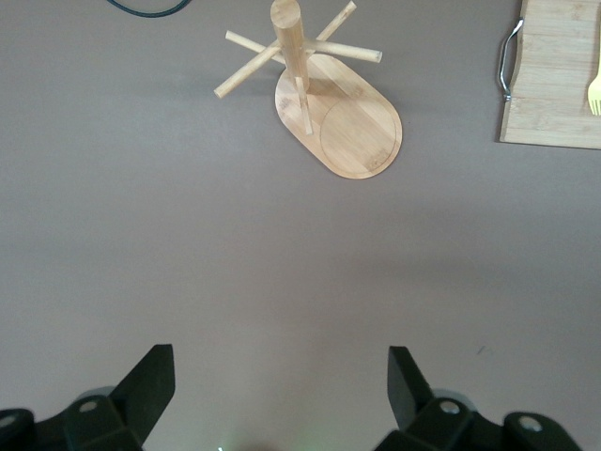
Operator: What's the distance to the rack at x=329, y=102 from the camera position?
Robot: 562 mm.
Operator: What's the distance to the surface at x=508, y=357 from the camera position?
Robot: 641 mm.
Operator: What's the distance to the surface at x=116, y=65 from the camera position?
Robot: 571 mm.
